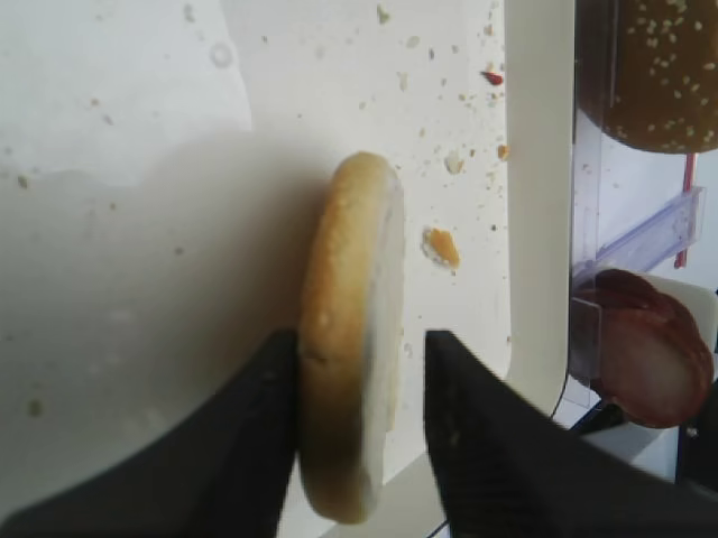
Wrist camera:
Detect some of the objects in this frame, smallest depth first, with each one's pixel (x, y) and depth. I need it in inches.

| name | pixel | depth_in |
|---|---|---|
| seeded burger bun | [350, 321] | 4.1 |
| bread crumb | [35, 409] | 5.1 |
| white tray | [165, 165] | 5.4 |
| seeded burger bun | [647, 71] | 7.6 |
| bread crumb | [453, 164] | 8.0 |
| bread crumb | [439, 246] | 8.2 |

